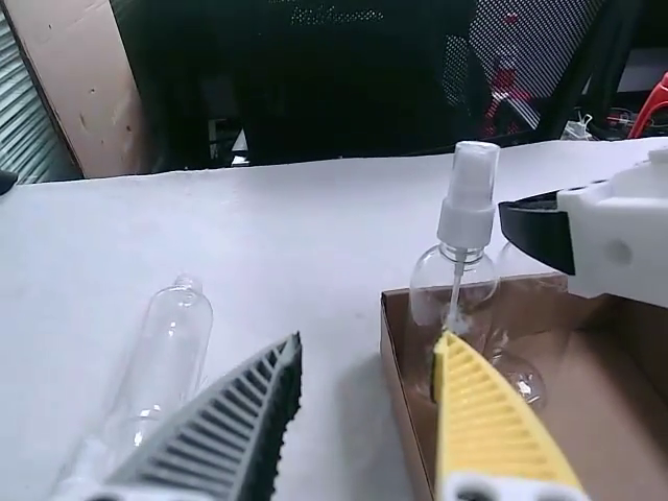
For my depth test, please say which of pixel (594, 325) and pixel (179, 246) is the farther object.
Answer: As for pixel (594, 325) and pixel (179, 246), the farther away is pixel (179, 246).
Which one's further back, pixel (183, 20) or pixel (297, 462)?
Answer: For pixel (183, 20) versus pixel (297, 462), the deeper object is pixel (183, 20).
whats closer to the camera pixel (99, 87) or pixel (574, 376)
Answer: Between pixel (574, 376) and pixel (99, 87), the nearer to the camera turns out to be pixel (574, 376).
